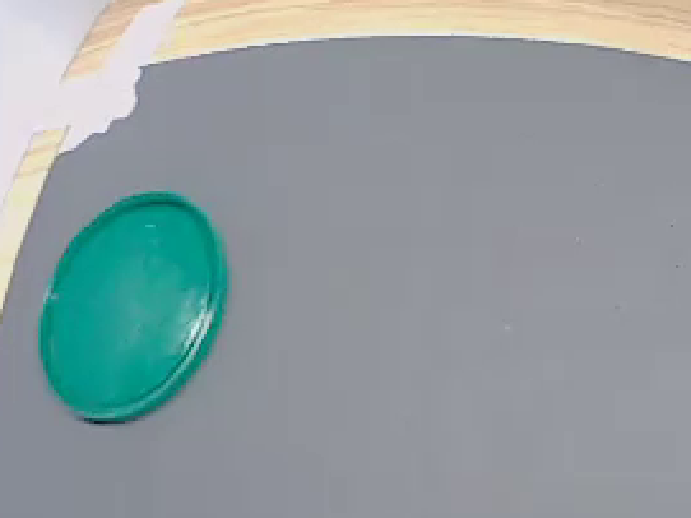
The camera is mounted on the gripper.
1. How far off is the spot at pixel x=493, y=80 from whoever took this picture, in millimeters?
253
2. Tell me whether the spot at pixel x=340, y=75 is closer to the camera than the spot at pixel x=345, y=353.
no
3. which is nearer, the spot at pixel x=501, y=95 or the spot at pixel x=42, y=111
spot at pixel x=501, y=95
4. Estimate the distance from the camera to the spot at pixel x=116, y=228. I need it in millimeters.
268
